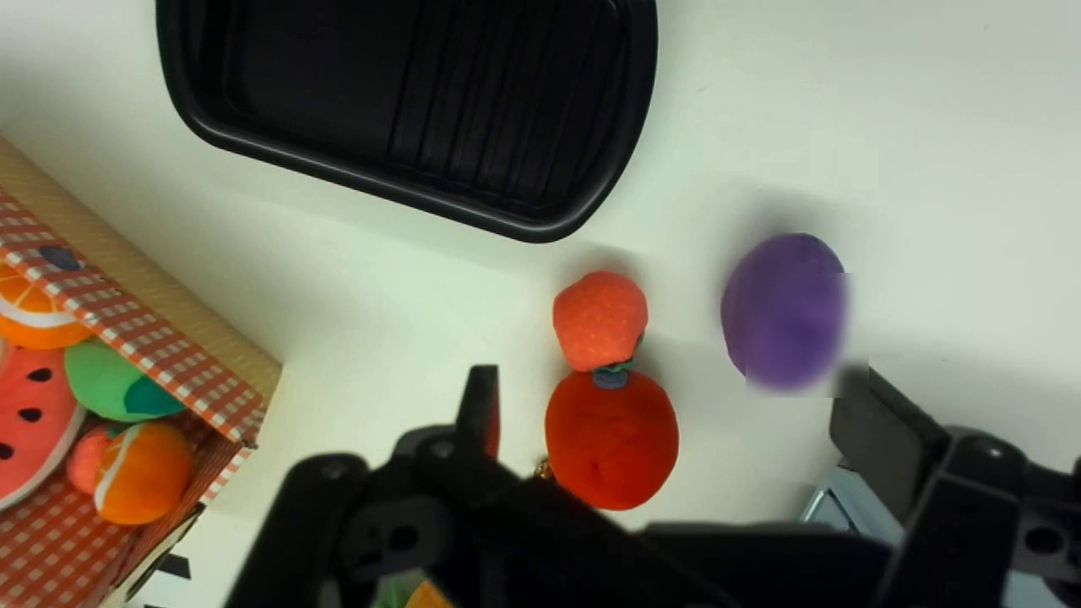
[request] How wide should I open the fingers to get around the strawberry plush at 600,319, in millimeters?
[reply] 55
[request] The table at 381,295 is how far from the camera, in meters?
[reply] 0.39
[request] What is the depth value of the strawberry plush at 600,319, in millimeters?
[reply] 341
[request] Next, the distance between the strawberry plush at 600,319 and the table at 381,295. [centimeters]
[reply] 14
